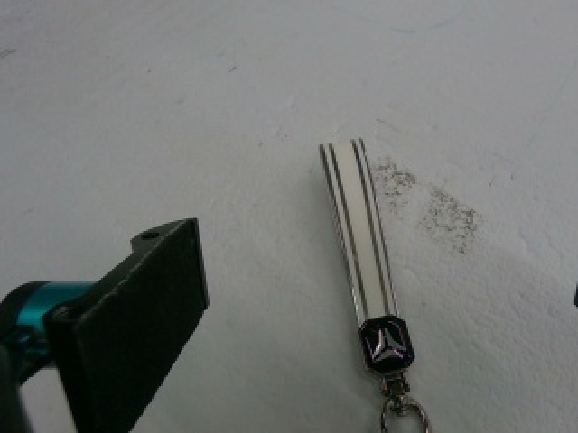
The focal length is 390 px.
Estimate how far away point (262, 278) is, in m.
0.145
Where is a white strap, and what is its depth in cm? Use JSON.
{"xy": [354, 231], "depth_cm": 13.9}
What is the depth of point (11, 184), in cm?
16.6
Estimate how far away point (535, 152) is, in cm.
17.4
